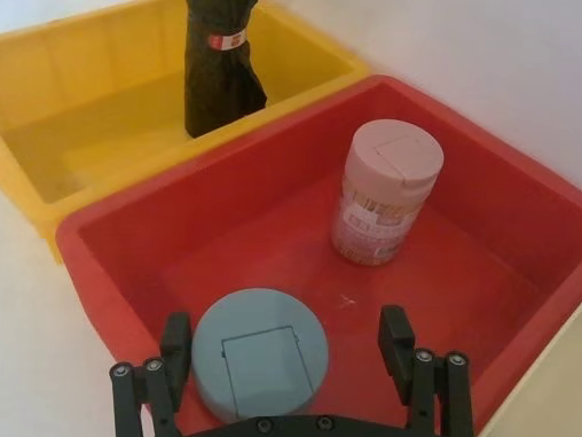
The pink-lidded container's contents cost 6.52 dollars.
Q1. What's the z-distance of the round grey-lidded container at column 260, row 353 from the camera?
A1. The round grey-lidded container at column 260, row 353 appears at a camera distance of 159 millimeters.

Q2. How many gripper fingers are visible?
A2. There are two gripper fingers visible.

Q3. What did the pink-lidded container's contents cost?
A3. 6.52 dollars

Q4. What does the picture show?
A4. A black gripper is over a red bin holding a grey-lidded container and a pink-lidded one, next to a yellow bin with a dark wrapped item in it.

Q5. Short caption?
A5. Gripper reaching over colourful bins

